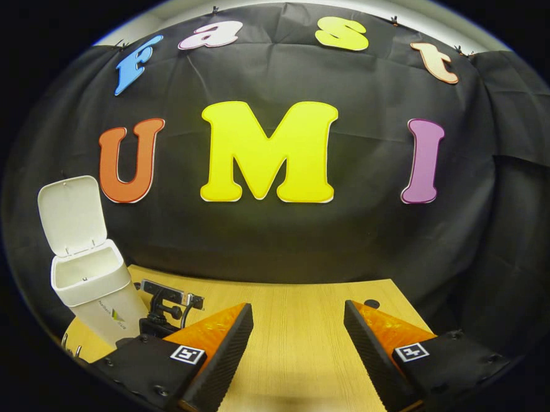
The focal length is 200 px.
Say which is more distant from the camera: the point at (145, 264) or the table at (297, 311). the point at (145, 264)
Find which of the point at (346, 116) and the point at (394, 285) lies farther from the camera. the point at (394, 285)
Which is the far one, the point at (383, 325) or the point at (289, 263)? the point at (289, 263)
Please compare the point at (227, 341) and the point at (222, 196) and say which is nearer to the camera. the point at (227, 341)
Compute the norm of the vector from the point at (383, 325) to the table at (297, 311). 528 mm
